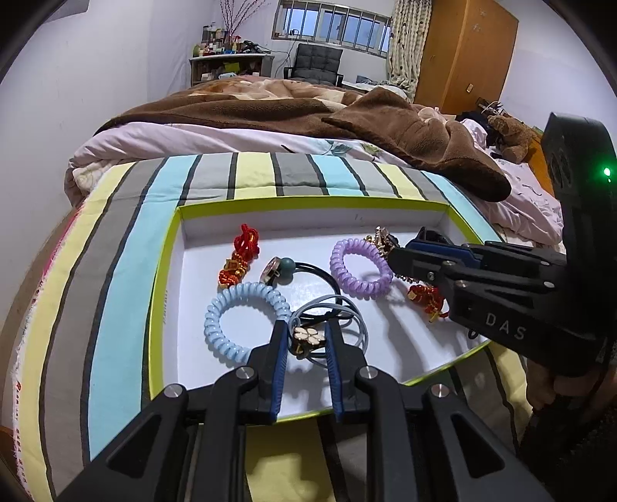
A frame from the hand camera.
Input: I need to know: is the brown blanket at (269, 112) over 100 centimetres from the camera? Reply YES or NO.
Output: NO
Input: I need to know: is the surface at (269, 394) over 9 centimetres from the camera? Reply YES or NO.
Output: NO
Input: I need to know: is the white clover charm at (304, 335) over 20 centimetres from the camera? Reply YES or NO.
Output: NO
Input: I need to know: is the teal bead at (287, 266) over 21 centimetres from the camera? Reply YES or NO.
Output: NO
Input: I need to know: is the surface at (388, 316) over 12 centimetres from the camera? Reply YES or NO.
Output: YES
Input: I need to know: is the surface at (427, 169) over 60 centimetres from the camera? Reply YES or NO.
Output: NO
